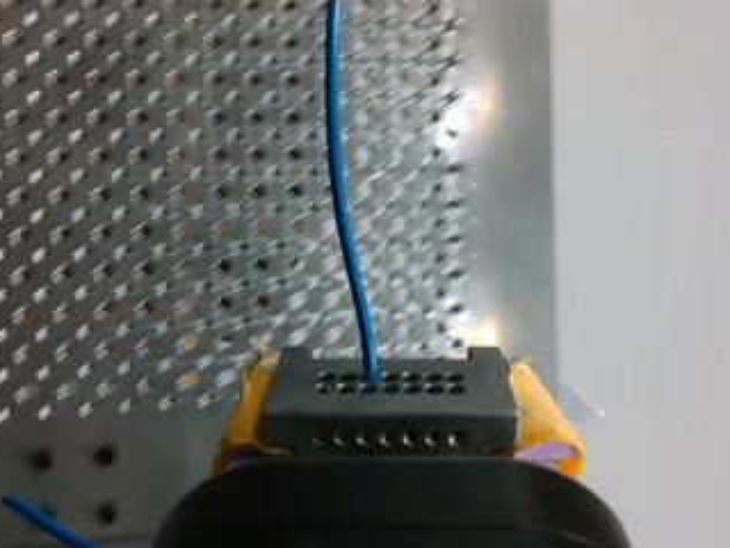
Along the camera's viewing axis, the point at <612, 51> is forty-two centimetres out.
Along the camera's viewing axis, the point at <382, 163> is thirty-nine centimetres out.
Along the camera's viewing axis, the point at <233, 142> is thirty-eight centimetres out.
